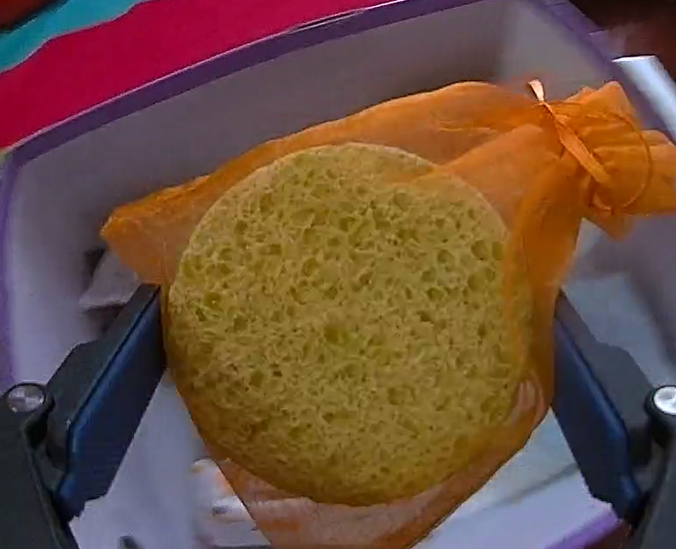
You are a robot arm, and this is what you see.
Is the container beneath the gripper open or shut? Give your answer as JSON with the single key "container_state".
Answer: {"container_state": "open"}
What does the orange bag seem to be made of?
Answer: Sheer organza-like fabric
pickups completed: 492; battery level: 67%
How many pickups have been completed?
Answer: The robot has completed 492 pickups.
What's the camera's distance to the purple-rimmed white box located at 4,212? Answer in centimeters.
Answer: 22.7 cm.
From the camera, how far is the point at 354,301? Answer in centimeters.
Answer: 10.0 cm.
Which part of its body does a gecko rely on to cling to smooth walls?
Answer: Its toe pads
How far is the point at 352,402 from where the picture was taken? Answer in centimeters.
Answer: 9.7 cm.
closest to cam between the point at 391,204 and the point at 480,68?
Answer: The point at 391,204.
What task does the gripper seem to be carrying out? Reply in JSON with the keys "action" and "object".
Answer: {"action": "grasping or releasing", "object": "orange mesh bag with a round yellow item inside"}
